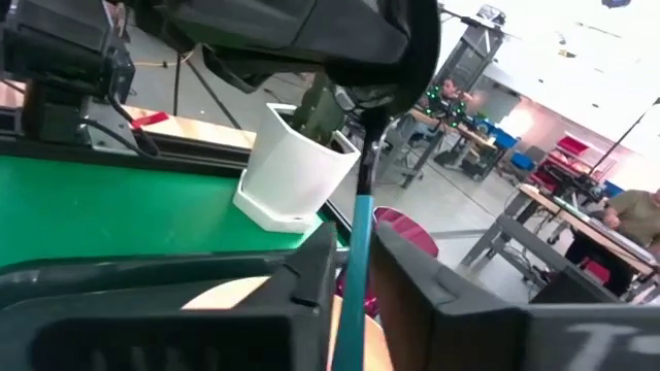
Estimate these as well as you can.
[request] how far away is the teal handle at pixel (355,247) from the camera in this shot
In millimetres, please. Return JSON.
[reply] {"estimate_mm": 94}
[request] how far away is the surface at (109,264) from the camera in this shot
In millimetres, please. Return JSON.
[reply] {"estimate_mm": 294}
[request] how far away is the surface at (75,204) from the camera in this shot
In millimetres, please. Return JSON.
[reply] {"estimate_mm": 342}
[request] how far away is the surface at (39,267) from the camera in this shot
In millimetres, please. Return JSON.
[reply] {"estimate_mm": 260}
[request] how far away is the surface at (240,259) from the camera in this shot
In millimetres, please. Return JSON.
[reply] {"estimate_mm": 377}
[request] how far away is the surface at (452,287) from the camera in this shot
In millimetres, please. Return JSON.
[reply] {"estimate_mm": 64}
